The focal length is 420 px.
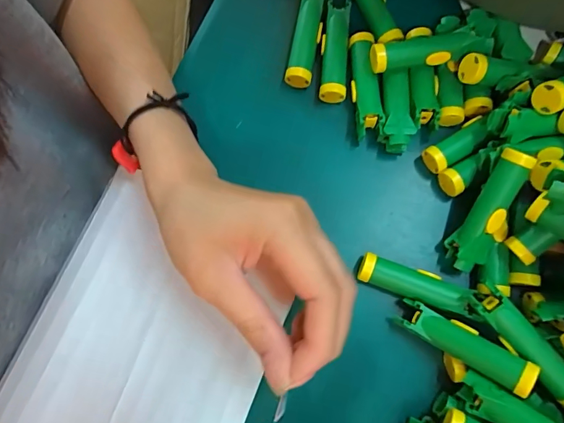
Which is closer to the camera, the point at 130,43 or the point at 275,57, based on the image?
the point at 130,43

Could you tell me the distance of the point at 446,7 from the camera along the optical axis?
314mm

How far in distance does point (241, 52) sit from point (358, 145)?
125mm

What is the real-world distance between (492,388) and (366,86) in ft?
0.69

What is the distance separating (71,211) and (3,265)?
2.51 inches

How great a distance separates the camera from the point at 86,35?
277mm

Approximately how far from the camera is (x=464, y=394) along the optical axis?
249mm

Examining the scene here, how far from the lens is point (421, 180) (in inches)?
11.92

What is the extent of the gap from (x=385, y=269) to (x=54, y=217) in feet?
0.81

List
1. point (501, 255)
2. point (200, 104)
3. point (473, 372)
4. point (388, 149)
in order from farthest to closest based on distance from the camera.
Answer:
point (200, 104) → point (388, 149) → point (501, 255) → point (473, 372)

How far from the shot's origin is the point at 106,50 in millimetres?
274

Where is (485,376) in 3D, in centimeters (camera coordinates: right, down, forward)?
(11.8, 9.6, 24.2)

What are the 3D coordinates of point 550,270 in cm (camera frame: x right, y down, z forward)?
(18.2, 4.0, 28.1)

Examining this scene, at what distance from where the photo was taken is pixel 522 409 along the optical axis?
0.23 metres

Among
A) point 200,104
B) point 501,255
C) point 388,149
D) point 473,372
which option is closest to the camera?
point 473,372

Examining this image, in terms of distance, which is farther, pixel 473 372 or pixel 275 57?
pixel 275 57

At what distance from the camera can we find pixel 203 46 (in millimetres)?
352

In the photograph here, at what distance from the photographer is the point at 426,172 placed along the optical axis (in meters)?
0.30

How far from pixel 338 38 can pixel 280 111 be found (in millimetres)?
70

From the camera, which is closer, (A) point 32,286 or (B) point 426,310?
(B) point 426,310

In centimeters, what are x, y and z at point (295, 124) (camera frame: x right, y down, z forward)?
(1.0, -6.7, 31.8)

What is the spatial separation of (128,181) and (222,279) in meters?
0.14

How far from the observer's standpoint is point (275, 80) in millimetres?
321
